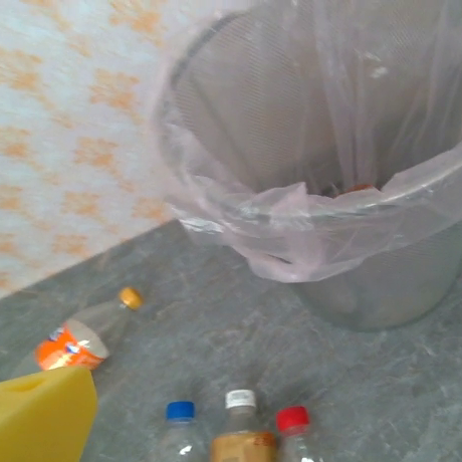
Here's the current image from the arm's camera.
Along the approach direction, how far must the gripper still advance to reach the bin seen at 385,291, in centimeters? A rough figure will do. 22 centimeters.
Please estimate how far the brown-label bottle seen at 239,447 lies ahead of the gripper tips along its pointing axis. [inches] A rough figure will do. 7 inches.
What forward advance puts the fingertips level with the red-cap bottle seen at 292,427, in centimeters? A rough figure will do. 19 centimeters.
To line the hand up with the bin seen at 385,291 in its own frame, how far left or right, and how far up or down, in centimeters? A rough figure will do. 8 centimeters to the right / 12 centimeters down.
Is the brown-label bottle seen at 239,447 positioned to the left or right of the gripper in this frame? Left.
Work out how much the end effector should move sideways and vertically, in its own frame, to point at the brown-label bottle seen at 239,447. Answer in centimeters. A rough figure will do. 5 centimeters to the left / 26 centimeters down.
